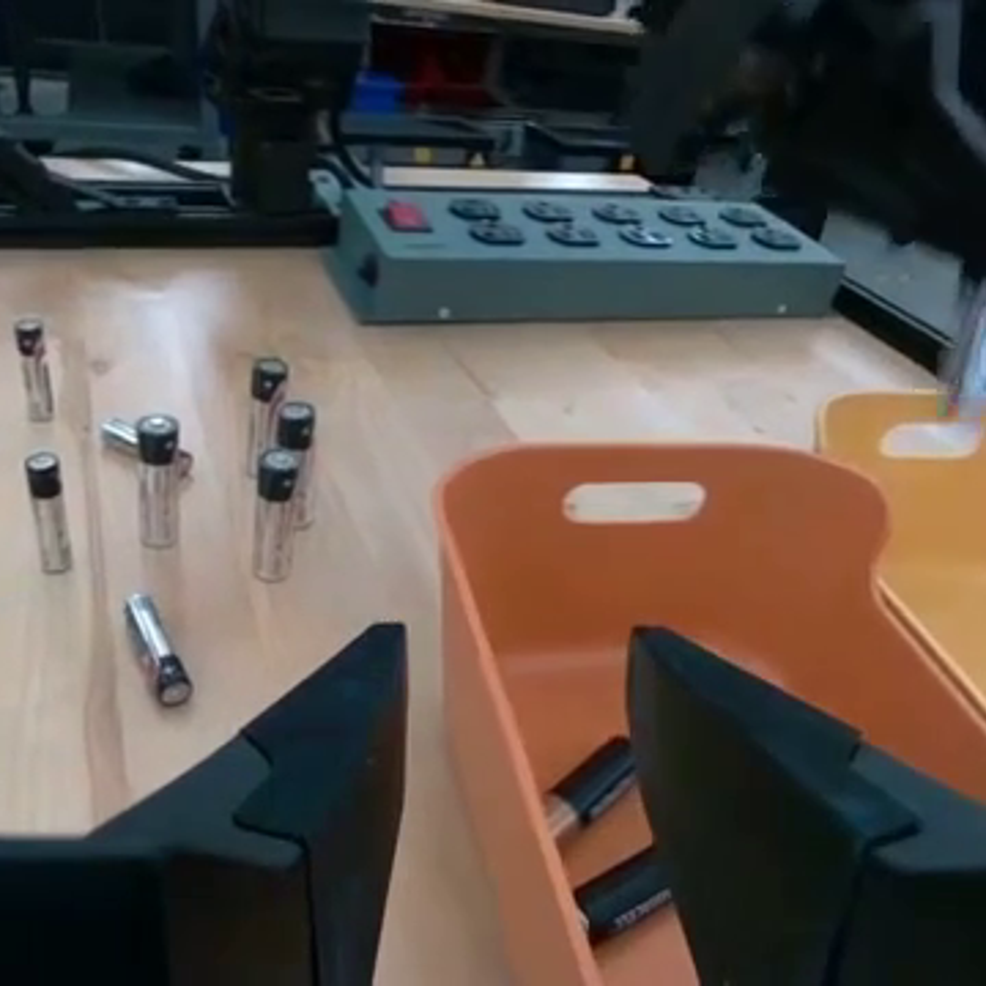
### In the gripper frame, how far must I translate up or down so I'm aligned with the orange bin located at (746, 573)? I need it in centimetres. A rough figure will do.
7 cm down

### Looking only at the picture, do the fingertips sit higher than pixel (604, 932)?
yes

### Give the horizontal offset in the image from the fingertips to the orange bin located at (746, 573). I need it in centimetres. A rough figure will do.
9 cm right

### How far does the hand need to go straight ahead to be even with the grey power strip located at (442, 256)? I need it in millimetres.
408 mm

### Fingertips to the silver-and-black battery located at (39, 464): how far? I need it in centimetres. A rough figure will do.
23 cm

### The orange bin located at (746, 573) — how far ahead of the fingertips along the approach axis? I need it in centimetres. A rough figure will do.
17 cm

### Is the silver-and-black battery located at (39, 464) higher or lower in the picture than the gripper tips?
higher

